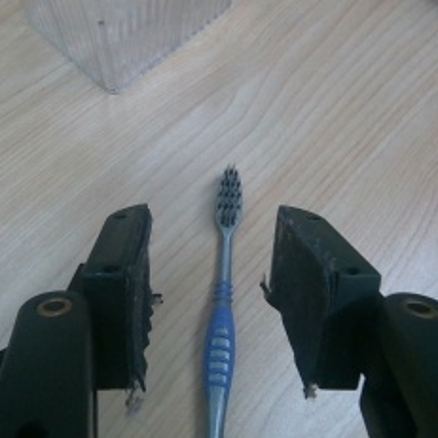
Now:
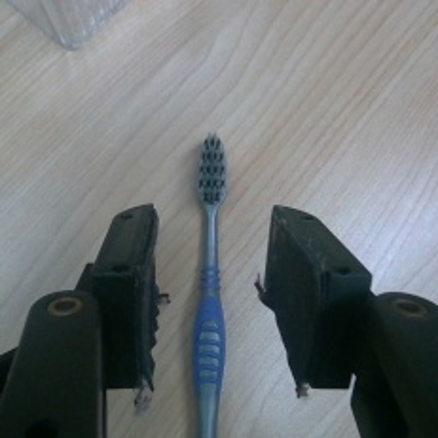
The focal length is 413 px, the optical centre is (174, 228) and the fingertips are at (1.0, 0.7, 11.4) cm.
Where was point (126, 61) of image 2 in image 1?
[158, 106]
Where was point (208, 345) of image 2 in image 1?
[219, 351]
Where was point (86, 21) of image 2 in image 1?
[129, 72]
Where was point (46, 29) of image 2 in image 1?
[94, 76]
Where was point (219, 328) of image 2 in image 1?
[229, 336]
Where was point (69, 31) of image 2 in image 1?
[114, 77]
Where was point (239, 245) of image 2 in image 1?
[251, 266]
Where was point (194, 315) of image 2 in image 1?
[207, 324]
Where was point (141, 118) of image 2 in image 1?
[169, 152]
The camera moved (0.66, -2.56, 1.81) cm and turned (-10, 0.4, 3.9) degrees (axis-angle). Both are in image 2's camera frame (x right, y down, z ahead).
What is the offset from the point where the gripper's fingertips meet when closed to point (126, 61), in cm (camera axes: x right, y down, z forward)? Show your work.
Same point in image 1: (158, 106)
Lens distortion: small
Without the rotation = (158, 106) rotated by (10, -0.4, -3.9) degrees = (142, 24)
Shift in y = 24 - 61 = -37 px
Pixels from centre = 24 - 228 = -204 px
Depth = (focal length · move down - pixels from centre · move ahead) / shift = (413 · (-2.56) - (-204) · 1.81) / (-37) = (-1057.28 - (-369.24)) / (-37) = -688.04 / (-37) = 18.6 cm
Right of the camera = (x - centre x) · depth / focal length = (126 - 174) · 18.6 / 413 = -2.2 cm
Down from the camera = (y - centre y) · depth / focal length = (61 - 228) · 18.6 / 413 = -7.5 cm
From the fingertips = (right, down, depth) - fingertips = (-2.2, -7.5, 18.6) - (1.0, 0.7, 11.4) = (-3.2, -8.2, 7.2) cm
Would closing now pinch that exact spot? no
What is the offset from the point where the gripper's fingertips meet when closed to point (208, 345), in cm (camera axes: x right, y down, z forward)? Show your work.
Same point in image 1: (219, 351)
Lens distortion: small
Without the rotation = (219, 351) rotated by (10, -0.4, -3.9) degrees = (220, 273)
Shift in y = 273 - 345 = -72 px
Pixels from centre = 273 - 228 = 45 px
Depth = (focal length · move down - pixels from centre · move ahead) / shift = (413 · (-2.56) - 45 · 1.81) / (-72) = (-1057.28 - 81.45) / (-72) = -1138.73 / (-72) = 15.8 cm
Right of the camera = (x - centre x) · depth / focal length = (208 - 174) · 15.8 / 413 = 1.3 cm
Down from the camera = (y - centre y) · depth / focal length = (345 - 228) · 15.8 / 413 = 4.5 cm
From the fingertips = (right, down, depth) - fingertips = (1.3, 4.5, 15.8) - (1.0, 0.7, 11.4) = (0.3, 3.8, 4.4) cm
Would closing now pinch that exact spot? no
